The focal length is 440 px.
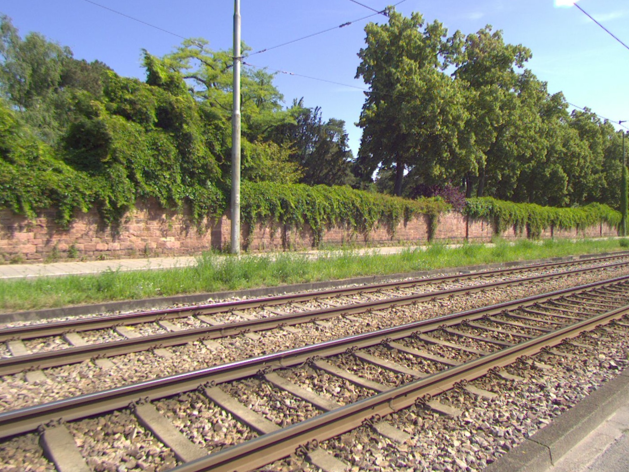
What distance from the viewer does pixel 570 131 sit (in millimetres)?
42871

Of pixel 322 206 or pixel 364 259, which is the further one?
pixel 322 206

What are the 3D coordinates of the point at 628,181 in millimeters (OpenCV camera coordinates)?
(37412, -6278, 52436)

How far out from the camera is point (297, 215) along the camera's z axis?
17924 millimetres

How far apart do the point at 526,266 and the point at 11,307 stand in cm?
1447

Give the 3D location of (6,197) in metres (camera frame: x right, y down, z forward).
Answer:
(-7.89, -0.95, 11.39)

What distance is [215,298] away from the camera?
8.47 meters

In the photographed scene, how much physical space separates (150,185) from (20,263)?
13.2ft

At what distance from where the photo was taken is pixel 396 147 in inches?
1114

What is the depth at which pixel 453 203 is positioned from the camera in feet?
87.4

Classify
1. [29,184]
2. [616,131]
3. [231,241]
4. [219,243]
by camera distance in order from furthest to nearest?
[616,131] > [231,241] > [219,243] > [29,184]

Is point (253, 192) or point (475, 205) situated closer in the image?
point (253, 192)

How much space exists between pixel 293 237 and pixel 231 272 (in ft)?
28.3

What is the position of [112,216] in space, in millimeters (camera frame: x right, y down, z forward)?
(-6070, -582, 13388)

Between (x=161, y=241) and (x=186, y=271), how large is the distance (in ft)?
19.2

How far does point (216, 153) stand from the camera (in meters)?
15.1

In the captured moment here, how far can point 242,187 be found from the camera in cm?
1629

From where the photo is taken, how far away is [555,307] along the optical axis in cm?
839

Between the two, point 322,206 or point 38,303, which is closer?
point 38,303

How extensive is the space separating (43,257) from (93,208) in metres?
1.79

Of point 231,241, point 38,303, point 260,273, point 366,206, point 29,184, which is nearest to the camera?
point 38,303

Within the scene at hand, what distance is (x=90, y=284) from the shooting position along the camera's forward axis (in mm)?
7868

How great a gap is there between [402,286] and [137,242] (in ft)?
27.5
